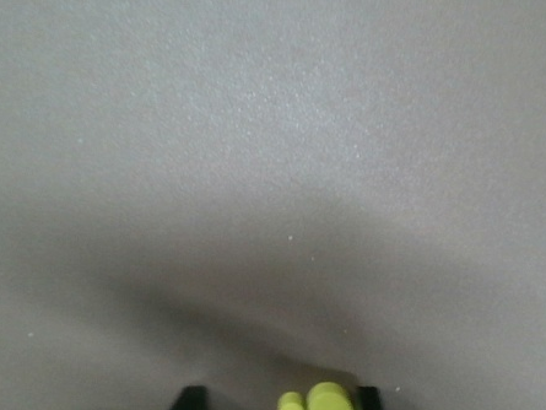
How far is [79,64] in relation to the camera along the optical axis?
0.487 ft

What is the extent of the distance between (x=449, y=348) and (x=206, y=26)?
0.129m

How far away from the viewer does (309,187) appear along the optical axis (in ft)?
0.493

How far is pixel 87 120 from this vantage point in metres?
0.149

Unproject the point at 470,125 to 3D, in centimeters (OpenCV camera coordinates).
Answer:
(6.3, -2.5, 14.9)

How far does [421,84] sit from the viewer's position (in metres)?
0.149

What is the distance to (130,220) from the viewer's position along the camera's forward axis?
0.494 feet

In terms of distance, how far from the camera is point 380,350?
0.153 meters

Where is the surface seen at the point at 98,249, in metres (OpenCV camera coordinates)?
(-0.054, 0.014, 0.151)

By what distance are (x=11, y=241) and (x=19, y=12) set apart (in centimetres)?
6.8

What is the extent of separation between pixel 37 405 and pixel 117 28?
120 mm

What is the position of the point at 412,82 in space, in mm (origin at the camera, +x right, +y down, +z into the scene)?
(44, -38, 149)

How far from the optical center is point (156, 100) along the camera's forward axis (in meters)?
0.149

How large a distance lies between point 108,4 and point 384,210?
104 millimetres

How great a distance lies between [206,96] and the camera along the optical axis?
149 millimetres

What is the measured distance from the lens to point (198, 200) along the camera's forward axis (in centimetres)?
15.0

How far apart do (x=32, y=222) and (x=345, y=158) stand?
0.322 ft

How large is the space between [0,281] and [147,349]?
0.049m
